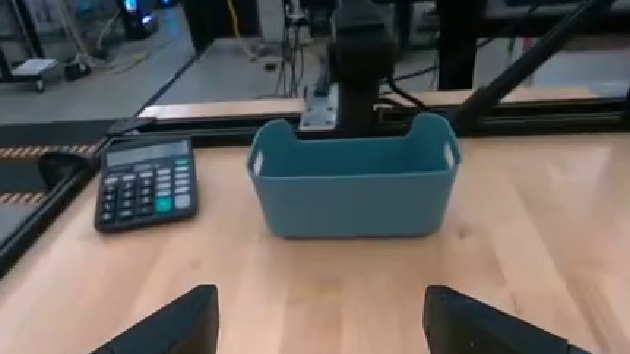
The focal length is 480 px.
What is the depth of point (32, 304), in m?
0.45
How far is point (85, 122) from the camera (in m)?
3.40
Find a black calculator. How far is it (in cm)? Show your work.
Location: (146, 196)
Edge pixels: (99, 188), (195, 183)
Size in the image = sqrt((195 - 99)^2 + (188 - 183)^2) = 96 px
Physical size ≈ 11.8 cm
Distance = focal length * physical size / size in the image = 480 * 11.8 / 96 = 59.0 cm
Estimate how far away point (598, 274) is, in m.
0.40
